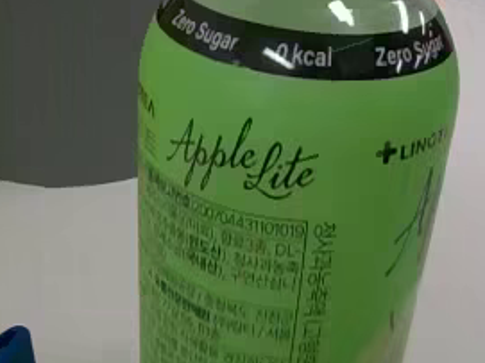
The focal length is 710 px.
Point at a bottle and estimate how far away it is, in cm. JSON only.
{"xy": [294, 227], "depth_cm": 12.0}
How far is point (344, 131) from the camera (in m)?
0.114
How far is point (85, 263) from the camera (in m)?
0.315
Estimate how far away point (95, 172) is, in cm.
37.4
